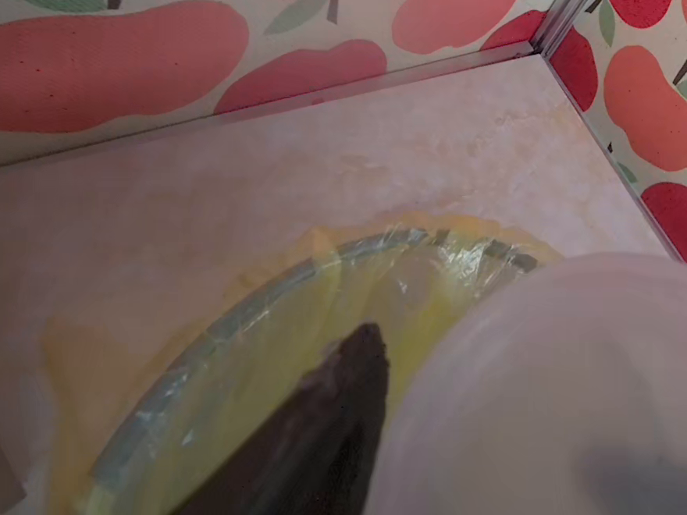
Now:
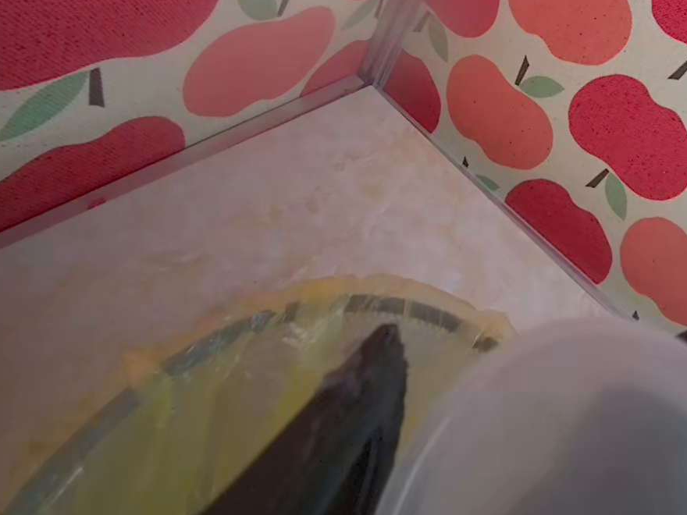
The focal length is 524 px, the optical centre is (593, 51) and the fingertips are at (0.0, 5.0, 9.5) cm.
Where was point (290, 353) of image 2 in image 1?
[432, 274]
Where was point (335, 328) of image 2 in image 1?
[472, 265]
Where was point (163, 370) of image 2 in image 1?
[337, 252]
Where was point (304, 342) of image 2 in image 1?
[445, 268]
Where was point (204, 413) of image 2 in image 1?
[360, 300]
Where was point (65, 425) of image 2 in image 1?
[264, 271]
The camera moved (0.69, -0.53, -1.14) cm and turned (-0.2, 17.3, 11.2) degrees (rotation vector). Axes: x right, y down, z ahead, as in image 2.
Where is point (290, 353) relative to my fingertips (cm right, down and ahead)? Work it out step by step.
In image 1: (432, 274)
Lens distortion: small
Corrected for the turn = (432, 274) rotated by (0.2, -17.3, -11.2) degrees = (293, 351)
Shift in x = 293 - 290 = 3 px, too small to triangulate
Estimated depth ≈ 22.6 cm
Right of the camera ≈ -13.1 cm
Down from the camera ≈ 12.2 cm
From the fingertips = (right, down, depth) - fingertips = (-13.1, 12.2, 22.6) - (0.0, 5.0, 9.5) = (-13.1, 7.2, 13.1) cm
Is that point where the fingertips would close? no
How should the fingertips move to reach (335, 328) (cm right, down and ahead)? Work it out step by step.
In image 1: (472, 265)
Lens distortion: small
Corrected for the turn = (472, 265) rotated by (0.2, -17.3, -11.2) degrees = (340, 325)
Shift in x = 340 - 335 = 5 px, too small to triangulate
Estimated depth ≈ 24.1 cm
Right of the camera ≈ -11.9 cm
Down from the camera ≈ 11.9 cm
From the fingertips = (right, down, depth) - fingertips = (-11.9, 11.9, 24.1) - (0.0, 5.0, 9.5) = (-11.9, 6.9, 14.6) cm
Is that point where the fingertips would close? no
